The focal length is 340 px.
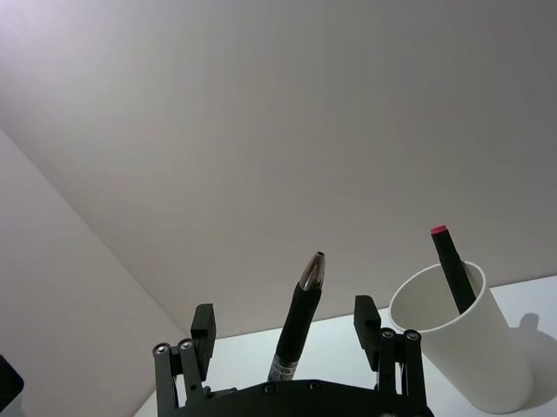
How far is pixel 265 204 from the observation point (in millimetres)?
524

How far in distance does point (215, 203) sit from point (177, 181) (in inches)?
3.13

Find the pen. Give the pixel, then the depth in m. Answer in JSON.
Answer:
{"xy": [299, 317], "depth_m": 0.151}

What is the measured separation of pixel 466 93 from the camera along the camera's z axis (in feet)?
1.029

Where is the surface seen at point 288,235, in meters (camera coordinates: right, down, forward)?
(0.019, 0.042, 0.539)

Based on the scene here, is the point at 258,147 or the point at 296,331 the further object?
the point at 258,147

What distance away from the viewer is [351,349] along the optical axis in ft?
1.585

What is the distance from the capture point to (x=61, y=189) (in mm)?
826

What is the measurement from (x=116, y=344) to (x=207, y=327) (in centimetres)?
72.0

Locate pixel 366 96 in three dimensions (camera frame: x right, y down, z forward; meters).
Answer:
(0.095, -0.118, 0.360)

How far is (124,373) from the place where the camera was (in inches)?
29.16

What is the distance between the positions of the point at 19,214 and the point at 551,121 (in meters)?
0.875

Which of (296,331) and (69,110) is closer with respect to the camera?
(296,331)

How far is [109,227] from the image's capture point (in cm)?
81.8

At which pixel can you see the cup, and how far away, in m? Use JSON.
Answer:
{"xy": [466, 340], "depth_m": 0.255}

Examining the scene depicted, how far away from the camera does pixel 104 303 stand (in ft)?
2.493

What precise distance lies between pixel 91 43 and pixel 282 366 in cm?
54.3

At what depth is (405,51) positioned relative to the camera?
31.9 centimetres

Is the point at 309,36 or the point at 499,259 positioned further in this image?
the point at 499,259
